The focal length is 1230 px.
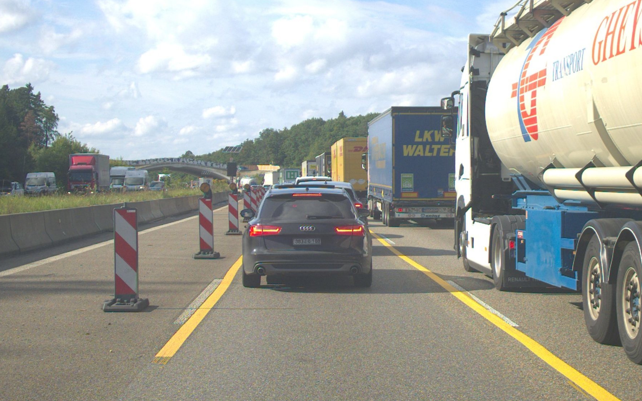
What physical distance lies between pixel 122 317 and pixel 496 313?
14.2 ft

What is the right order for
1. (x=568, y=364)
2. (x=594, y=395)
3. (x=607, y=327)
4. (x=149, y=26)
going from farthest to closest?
(x=149, y=26) → (x=607, y=327) → (x=568, y=364) → (x=594, y=395)

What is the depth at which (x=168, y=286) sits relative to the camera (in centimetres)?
1784

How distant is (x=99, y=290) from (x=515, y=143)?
6.13m

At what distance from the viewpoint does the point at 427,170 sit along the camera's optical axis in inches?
1585

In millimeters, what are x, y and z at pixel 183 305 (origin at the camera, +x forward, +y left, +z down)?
(15023, 1669, 1280)

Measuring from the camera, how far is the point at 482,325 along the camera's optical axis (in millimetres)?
13117

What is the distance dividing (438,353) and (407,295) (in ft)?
18.0

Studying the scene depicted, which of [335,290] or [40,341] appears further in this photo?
[335,290]

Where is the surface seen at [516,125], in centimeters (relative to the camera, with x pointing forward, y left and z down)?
(1635, -260, -99)

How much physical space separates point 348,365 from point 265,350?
1045 mm

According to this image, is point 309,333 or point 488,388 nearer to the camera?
point 488,388

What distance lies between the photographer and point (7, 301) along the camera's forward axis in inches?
613

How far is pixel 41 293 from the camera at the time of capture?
1678 cm

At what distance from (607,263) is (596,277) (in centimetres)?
60

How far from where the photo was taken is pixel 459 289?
17540 mm

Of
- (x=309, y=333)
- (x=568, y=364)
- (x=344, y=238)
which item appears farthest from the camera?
(x=344, y=238)

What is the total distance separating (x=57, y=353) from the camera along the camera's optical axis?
10.9m

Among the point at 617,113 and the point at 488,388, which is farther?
the point at 617,113

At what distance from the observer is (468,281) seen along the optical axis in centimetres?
1896

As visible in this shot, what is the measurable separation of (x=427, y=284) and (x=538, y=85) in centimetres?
471

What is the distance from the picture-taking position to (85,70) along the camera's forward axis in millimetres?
14685

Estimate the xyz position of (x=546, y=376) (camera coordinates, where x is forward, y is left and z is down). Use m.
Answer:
(9.76, -1.78, 1.39)
